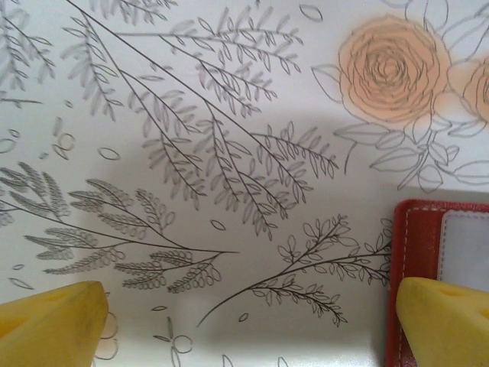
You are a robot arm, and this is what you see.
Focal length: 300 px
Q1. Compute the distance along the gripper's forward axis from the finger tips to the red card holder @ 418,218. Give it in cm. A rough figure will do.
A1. 2 cm

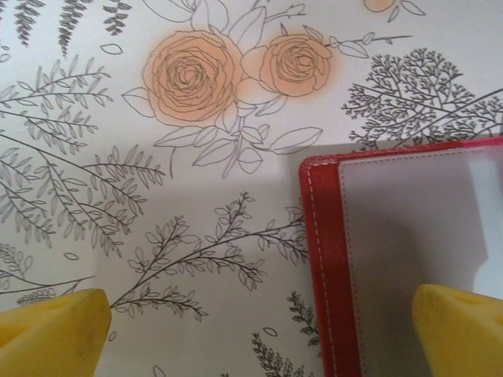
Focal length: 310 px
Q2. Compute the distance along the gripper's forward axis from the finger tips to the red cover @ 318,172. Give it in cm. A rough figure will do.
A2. 3 cm

